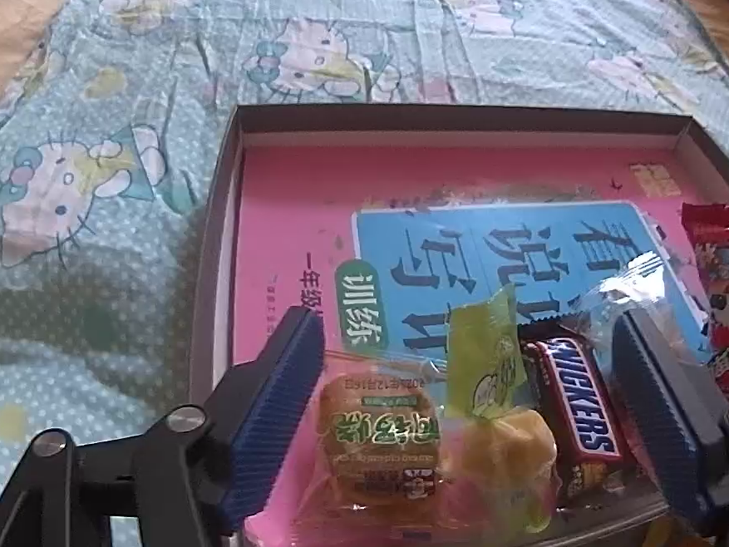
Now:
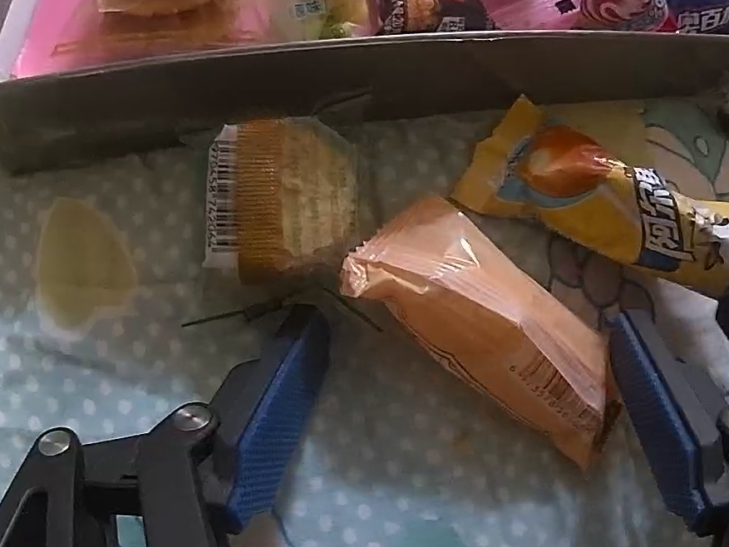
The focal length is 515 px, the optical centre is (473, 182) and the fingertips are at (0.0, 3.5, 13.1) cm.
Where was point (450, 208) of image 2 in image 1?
out of view
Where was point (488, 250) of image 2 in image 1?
out of view
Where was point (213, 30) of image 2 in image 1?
[437, 508]
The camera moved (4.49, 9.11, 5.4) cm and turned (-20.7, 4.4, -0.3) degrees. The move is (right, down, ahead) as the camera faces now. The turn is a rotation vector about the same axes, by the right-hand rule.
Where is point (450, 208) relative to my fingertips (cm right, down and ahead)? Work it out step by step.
In image 1: out of view, so can't triangulate
Depth by eye ~ 12.3 cm
Right of the camera = (x - centre x) * depth / focal length = (450 - 473) * 12.3 / 515 = -0.5 cm
Down from the camera = (y - centre y) * depth / focal length = (208 - 182) * 12.3 / 515 = 0.6 cm
Offset = (right, down, depth) - fingertips = (-0.5, 0.6, 12.3) - (0.0, 3.5, 13.1) = (-0.5, -2.9, -0.8) cm
Would the fingertips close on that exact spot? no
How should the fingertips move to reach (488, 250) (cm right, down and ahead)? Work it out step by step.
In image 1: out of view, so can't triangulate
Depth by eye ~ 11.5 cm
Right of the camera = (x - centre x) * depth / focal length = (488 - 473) * 11.5 / 515 = 0.3 cm
Down from the camera = (y - centre y) * depth / focal length = (250 - 182) * 11.5 / 515 = 1.5 cm
Offset = (right, down, depth) - fingertips = (0.3, 1.5, 11.5) - (0.0, 3.5, 13.1) = (0.3, -2.0, -1.6) cm
Would the fingertips close on that exact spot? no
